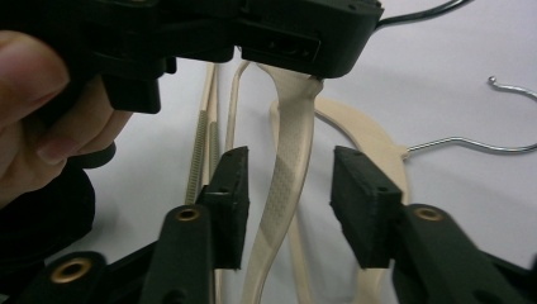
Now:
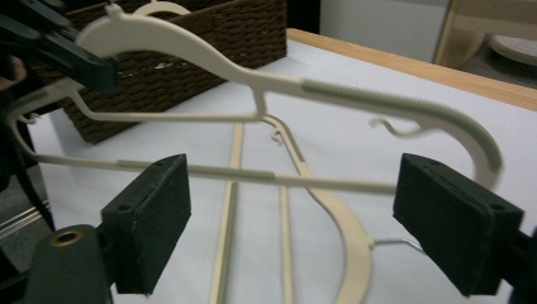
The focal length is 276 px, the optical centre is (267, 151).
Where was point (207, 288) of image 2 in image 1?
hidden
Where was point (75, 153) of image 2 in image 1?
hidden
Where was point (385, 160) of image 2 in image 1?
[407, 40]
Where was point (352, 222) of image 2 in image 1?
[372, 132]
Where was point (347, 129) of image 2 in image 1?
hidden
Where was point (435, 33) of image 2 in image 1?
out of view
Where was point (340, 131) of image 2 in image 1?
hidden
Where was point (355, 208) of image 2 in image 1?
[374, 113]
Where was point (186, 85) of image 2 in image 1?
hidden
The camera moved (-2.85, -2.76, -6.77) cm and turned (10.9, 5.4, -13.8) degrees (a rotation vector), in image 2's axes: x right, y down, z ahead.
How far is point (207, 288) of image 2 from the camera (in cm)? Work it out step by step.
Match in image 1: hidden, so can't triangulate
Depth ≈ 21.9 cm
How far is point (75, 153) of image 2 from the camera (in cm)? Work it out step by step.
Match in image 1: hidden, so can't triangulate
Depth ≈ 37.6 cm
